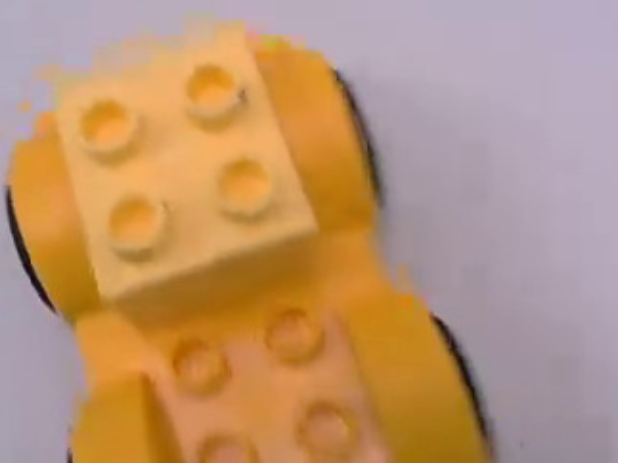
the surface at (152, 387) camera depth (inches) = 4.5
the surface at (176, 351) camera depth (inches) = 4.5
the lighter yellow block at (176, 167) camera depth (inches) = 4.2
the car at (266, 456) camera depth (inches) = 4.3
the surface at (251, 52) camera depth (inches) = 4.5
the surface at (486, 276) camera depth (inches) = 5.5
